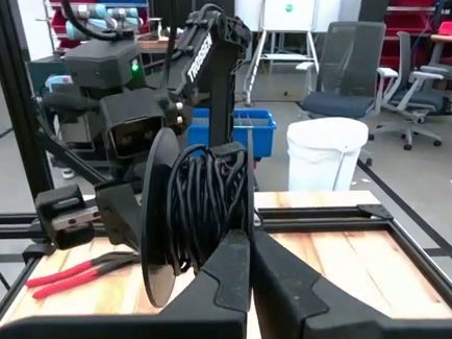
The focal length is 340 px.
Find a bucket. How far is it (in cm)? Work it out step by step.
Pixel: (326, 139)
Endpoints: (289, 154), (358, 154)
Apparent span = 358 − 289 = 69 px
Actual span ≈ 38.1 cm
Distance from the camera = focal length × actual span / apparent span = 340 × 38.1 / 69 = 187.7 cm
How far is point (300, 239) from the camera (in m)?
0.708
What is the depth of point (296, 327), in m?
0.063
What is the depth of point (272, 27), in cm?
463.9
